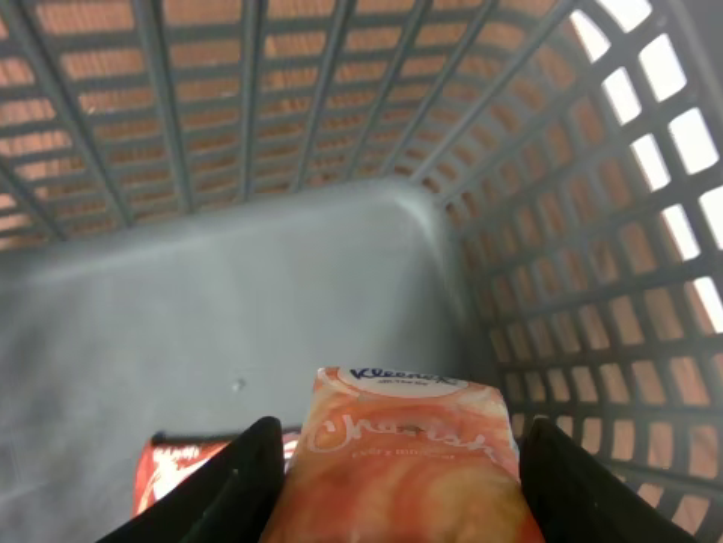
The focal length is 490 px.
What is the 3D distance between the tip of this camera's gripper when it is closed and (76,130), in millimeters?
196

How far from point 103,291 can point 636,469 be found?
0.33 m

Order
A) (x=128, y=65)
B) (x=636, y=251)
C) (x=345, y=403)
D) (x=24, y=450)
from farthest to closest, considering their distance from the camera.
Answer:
(x=24, y=450), (x=636, y=251), (x=128, y=65), (x=345, y=403)

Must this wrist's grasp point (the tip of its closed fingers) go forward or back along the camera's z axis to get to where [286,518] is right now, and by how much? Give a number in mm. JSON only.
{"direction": "back", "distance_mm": 17}

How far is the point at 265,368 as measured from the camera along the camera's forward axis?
0.33 meters

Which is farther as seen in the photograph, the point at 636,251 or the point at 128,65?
the point at 636,251

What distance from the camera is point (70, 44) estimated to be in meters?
0.17

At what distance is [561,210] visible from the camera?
0.28 meters

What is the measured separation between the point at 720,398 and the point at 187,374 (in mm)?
296

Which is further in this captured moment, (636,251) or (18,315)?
(18,315)

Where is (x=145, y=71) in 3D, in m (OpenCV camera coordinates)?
(-0.083, -0.077, 0.195)

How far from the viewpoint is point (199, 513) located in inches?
2.64

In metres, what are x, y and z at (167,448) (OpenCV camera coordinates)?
(-0.113, 0.104, 0.294)

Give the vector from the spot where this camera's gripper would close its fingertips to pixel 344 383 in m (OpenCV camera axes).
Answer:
(-0.009, -0.012, 0.001)

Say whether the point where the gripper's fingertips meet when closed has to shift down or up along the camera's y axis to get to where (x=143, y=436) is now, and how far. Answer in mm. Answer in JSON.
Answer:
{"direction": "down", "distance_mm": 65}

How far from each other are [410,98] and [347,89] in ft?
0.16

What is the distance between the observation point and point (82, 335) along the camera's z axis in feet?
1.00

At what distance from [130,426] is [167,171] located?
0.15 m

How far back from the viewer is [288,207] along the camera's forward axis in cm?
35.7

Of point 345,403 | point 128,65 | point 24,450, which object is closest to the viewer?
point 345,403

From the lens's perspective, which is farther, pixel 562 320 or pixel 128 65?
pixel 562 320

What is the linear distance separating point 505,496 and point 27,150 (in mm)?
231

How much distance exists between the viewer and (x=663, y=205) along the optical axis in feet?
0.74

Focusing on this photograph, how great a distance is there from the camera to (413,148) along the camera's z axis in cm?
34.5

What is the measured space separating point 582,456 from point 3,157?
243 mm

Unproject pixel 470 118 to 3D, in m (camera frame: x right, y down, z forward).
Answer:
(0.070, -0.098, 0.309)

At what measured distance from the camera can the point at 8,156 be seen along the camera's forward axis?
21.4 centimetres
